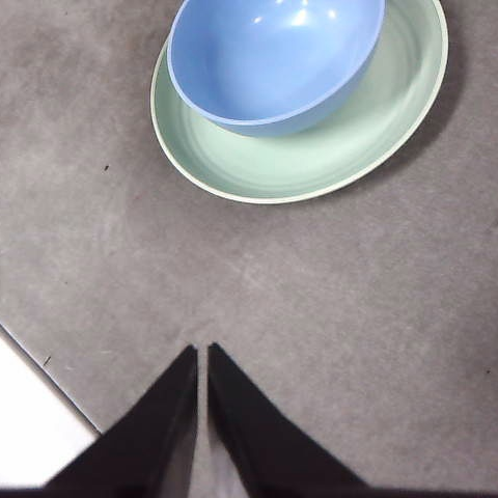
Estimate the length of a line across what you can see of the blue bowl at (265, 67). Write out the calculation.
Real size ≈ 12.3 cm
Opposite edges: (169, 67), (365, 67)
Size in the image = 365 - 169 = 196 px
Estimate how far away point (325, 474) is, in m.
0.068
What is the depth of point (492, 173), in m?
0.273
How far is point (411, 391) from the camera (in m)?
0.258
